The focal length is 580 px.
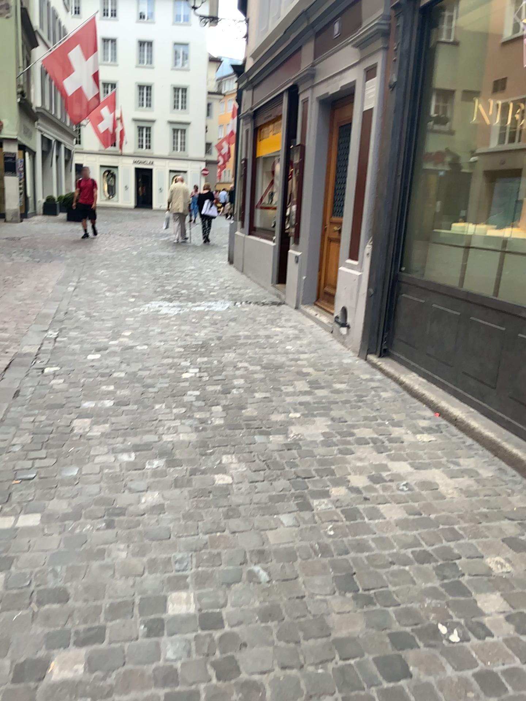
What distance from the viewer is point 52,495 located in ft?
8.63

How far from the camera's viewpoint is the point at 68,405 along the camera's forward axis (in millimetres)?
3797

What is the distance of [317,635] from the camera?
6.02 feet

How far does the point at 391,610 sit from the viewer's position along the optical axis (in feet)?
6.45

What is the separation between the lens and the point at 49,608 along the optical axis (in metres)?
1.94

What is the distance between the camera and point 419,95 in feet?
14.7

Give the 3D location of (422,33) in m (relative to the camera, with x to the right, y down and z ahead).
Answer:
(1.21, -2.34, 4.41)

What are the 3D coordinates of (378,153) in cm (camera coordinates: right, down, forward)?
(89, -146, 448)

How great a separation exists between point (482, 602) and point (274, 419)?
1.81m

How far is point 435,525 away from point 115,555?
1330 mm

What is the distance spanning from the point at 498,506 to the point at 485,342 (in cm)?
114

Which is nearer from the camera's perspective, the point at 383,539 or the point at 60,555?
the point at 60,555

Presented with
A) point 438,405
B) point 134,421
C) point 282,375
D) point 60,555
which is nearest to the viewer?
point 60,555

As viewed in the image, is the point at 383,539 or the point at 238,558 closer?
the point at 238,558

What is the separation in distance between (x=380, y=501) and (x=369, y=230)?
257cm

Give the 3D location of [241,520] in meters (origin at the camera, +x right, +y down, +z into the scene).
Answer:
(-0.09, 0.75, 2.47)

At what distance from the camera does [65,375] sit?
169 inches

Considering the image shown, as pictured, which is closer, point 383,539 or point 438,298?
point 383,539

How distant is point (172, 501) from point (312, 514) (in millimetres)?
625

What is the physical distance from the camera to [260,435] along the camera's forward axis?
3393 mm

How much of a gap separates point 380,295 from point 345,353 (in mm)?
616

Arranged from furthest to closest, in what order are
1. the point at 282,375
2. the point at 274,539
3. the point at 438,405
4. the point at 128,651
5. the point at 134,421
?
1. the point at 282,375
2. the point at 438,405
3. the point at 134,421
4. the point at 274,539
5. the point at 128,651

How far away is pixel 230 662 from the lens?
1.73m
